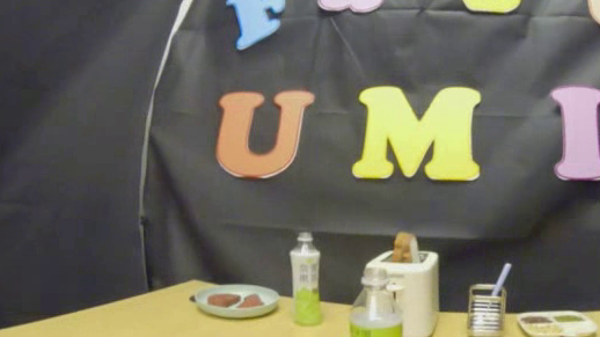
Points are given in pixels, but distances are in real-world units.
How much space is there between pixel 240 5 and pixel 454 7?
0.78m

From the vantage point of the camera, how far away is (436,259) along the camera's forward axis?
69.5 centimetres

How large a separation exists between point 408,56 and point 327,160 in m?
0.39

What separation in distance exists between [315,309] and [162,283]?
0.71 m

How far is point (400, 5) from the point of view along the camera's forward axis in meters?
1.00

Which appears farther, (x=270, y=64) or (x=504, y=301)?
(x=270, y=64)

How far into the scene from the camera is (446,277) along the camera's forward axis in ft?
2.65

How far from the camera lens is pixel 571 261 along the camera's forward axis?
2.215 ft

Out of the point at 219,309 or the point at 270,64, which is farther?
the point at 270,64

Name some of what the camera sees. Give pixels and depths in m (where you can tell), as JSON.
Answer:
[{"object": "plate", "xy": [236, 301], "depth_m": 0.784}, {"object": "flat tray", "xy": [556, 324], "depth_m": 0.519}, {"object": "small mesh holder", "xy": [487, 312]}, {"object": "white toaster", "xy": [411, 293], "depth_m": 0.597}]

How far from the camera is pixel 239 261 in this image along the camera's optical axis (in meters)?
1.05

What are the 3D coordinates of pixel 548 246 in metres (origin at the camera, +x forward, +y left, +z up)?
(0.709, -0.567, -0.209)

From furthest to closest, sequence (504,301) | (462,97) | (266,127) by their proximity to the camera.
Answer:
(266,127) > (462,97) > (504,301)

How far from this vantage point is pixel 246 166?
1.09 metres

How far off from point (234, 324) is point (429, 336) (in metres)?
0.39

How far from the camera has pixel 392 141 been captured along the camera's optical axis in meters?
0.92

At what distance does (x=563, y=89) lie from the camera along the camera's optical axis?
0.75 m

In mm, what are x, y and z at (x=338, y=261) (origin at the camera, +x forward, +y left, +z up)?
(924, -91, -267)
